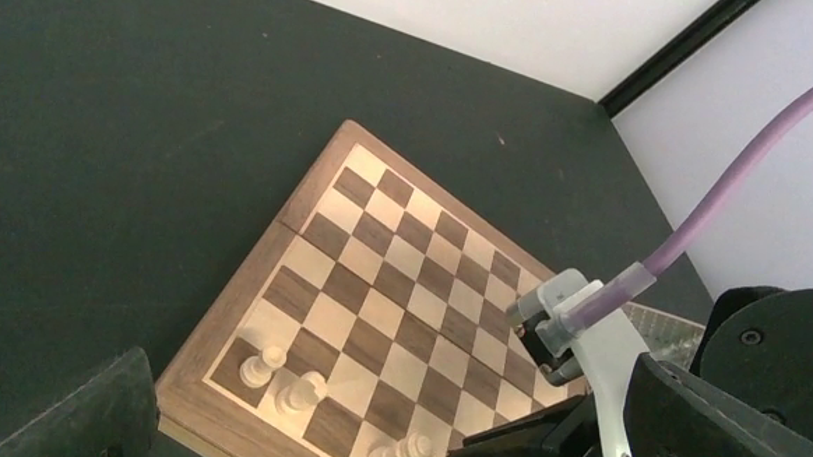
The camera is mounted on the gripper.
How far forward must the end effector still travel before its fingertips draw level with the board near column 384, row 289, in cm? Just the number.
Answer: 25.1
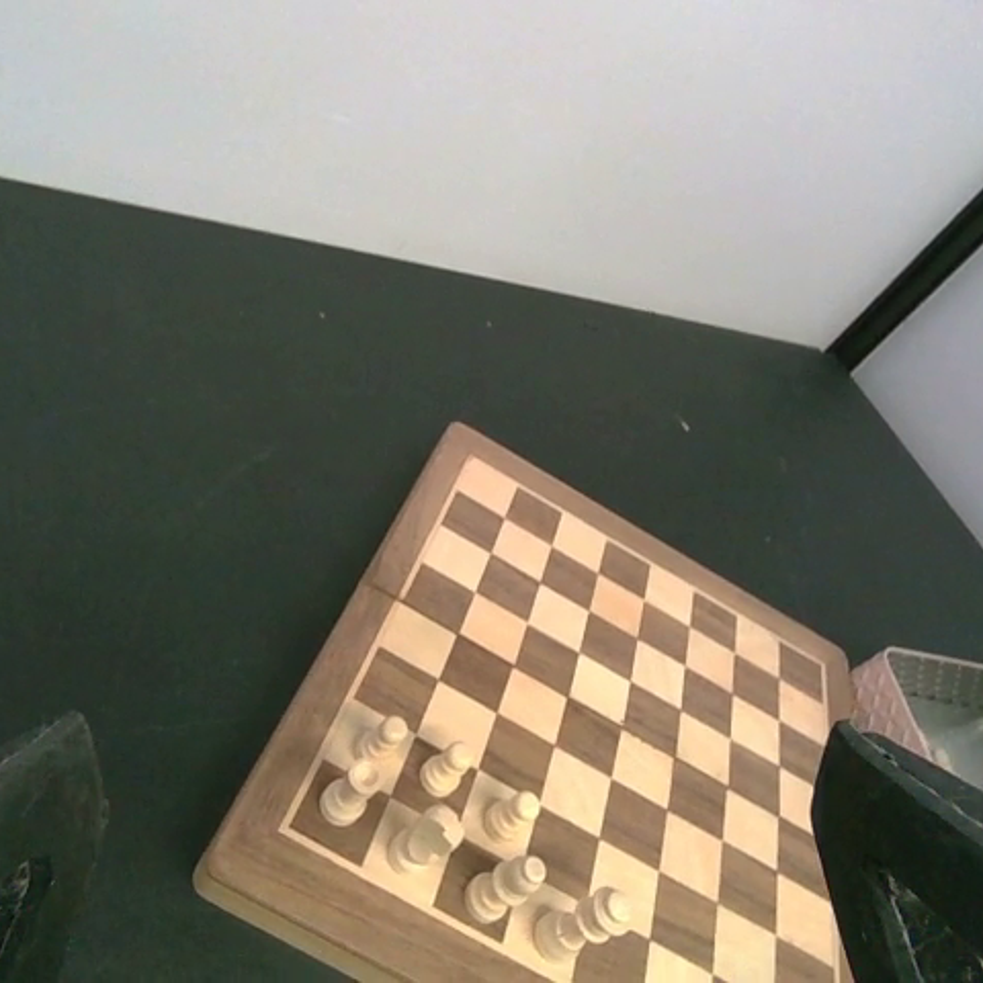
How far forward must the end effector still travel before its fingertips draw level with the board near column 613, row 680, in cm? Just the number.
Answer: 24.8
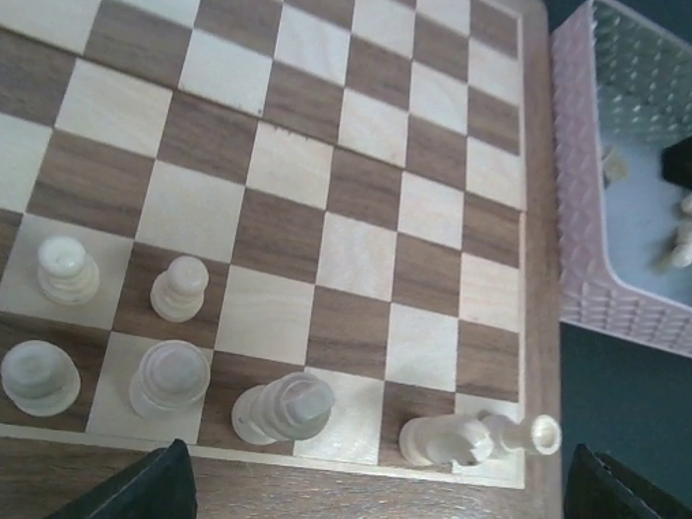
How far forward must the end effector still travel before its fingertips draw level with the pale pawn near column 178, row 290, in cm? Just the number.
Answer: 5.9
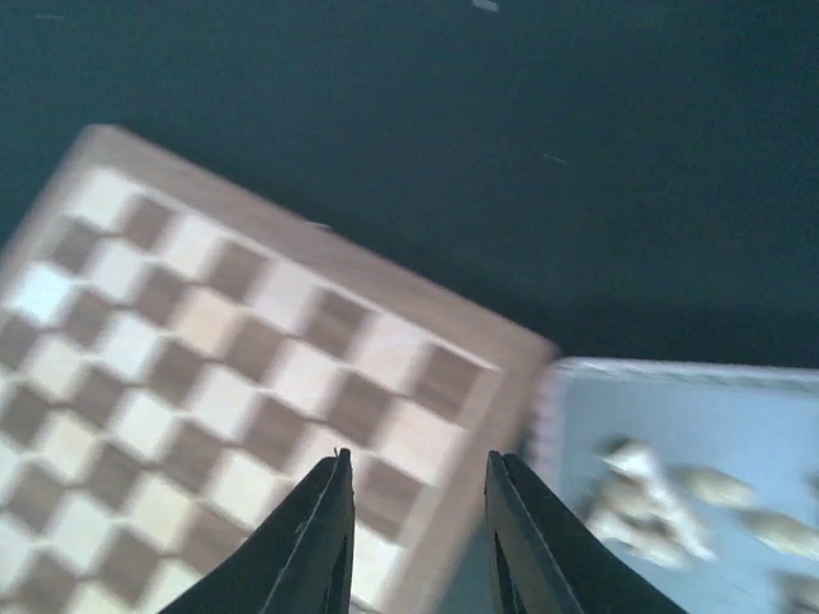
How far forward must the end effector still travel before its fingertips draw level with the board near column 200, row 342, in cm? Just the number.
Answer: 14.8
